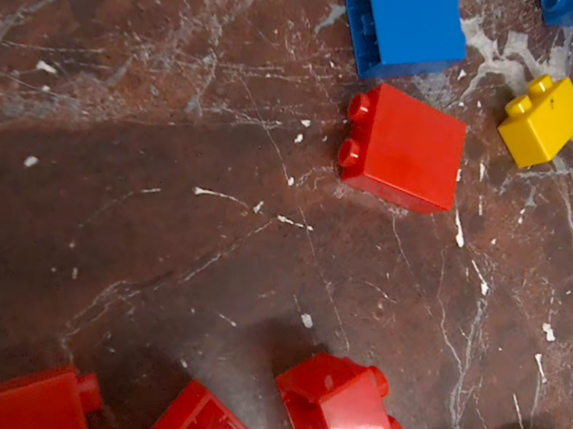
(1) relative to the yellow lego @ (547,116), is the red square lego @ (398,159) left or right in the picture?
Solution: left
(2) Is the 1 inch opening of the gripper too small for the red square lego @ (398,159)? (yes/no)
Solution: yes
